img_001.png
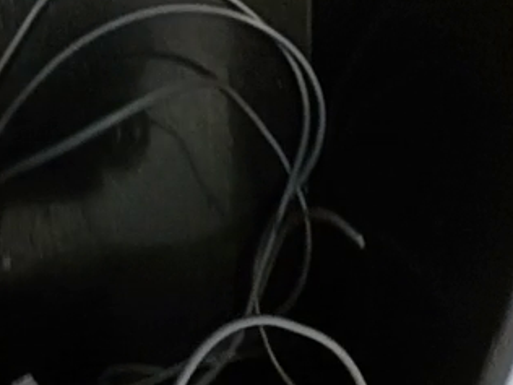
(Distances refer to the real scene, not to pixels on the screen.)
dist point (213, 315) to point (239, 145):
0.05 meters.
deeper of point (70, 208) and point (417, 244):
Point (70, 208).
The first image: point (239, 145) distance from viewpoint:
0.14 meters.
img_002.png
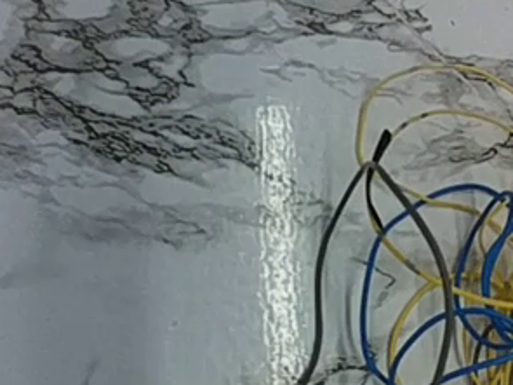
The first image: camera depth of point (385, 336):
0.13 meters.
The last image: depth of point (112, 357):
0.18 meters.
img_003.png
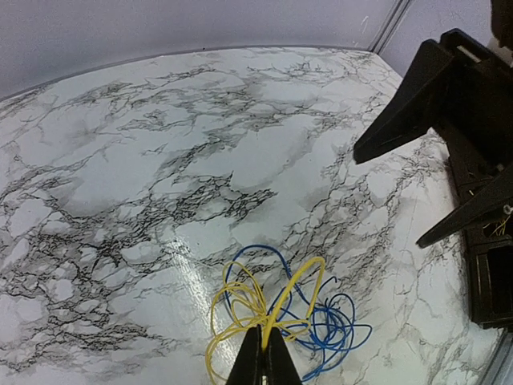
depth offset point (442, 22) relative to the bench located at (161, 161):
0.20 meters.
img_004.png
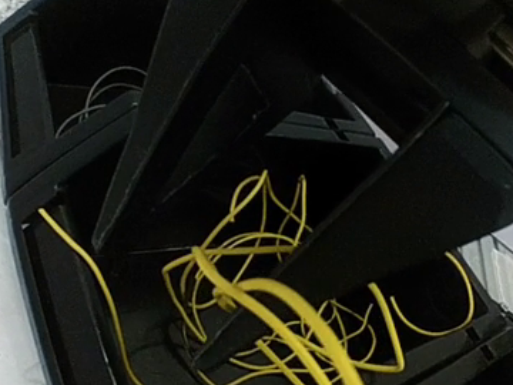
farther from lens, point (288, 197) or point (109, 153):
Point (288, 197).
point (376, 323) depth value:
0.23 meters.
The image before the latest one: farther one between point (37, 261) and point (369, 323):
Point (369, 323).
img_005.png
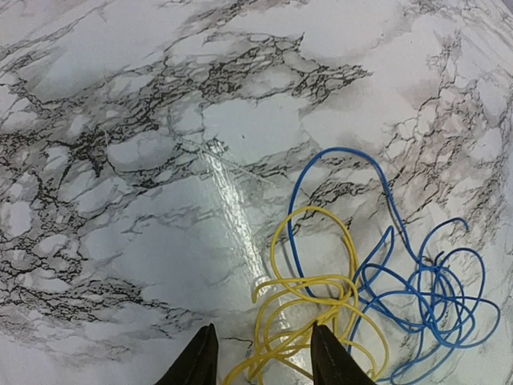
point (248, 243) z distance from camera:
0.14 meters.
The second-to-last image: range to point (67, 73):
0.27 meters.
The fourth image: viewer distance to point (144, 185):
0.11 meters.
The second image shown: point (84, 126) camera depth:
0.20 meters.
